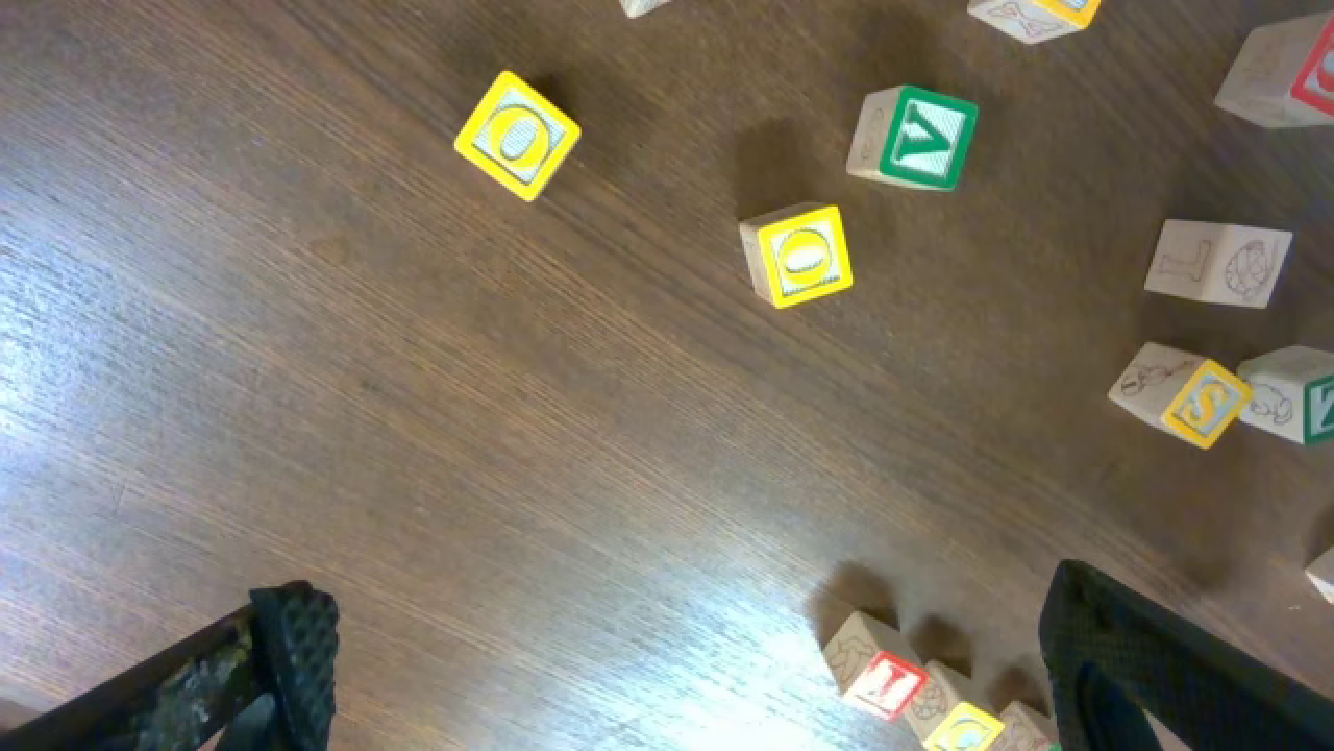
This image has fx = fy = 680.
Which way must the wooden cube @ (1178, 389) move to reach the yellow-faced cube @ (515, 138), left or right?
left
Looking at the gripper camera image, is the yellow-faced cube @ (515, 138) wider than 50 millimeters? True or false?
false
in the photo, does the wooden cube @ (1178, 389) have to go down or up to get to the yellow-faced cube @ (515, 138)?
up
